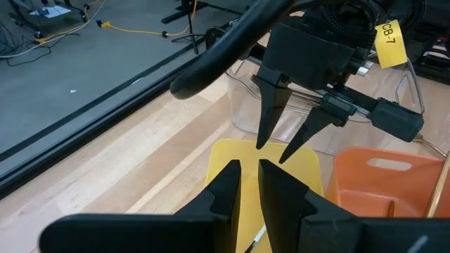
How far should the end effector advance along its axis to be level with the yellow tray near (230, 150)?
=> 167 mm
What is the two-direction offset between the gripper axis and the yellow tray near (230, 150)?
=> left: 7 mm / down: 68 mm
